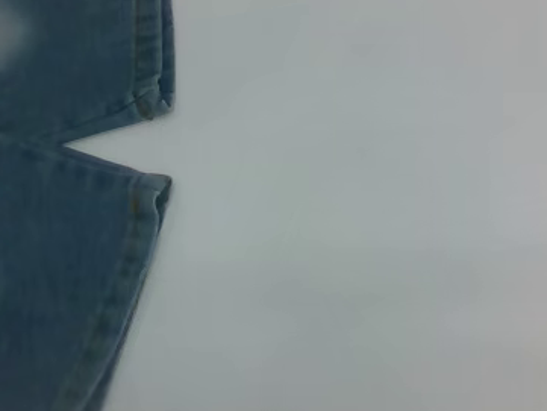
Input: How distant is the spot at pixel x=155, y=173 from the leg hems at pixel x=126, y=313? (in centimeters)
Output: About 9.4 cm apart.
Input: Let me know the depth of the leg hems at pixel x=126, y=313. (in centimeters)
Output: Roughly 46.9 cm.
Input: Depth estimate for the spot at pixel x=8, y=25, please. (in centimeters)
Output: Approximately 60.1 cm.
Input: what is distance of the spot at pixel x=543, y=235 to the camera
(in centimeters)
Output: It's about 48.9 cm away.
